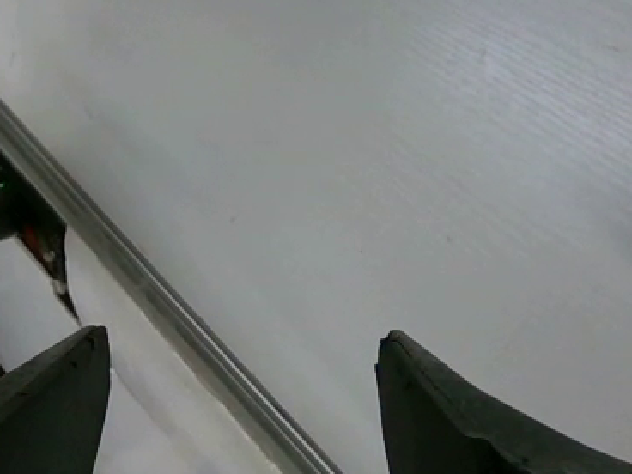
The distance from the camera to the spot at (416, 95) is 9.9 inches.
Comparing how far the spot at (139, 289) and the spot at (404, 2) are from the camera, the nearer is the spot at (404, 2).
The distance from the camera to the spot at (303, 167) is 12.5 inches.
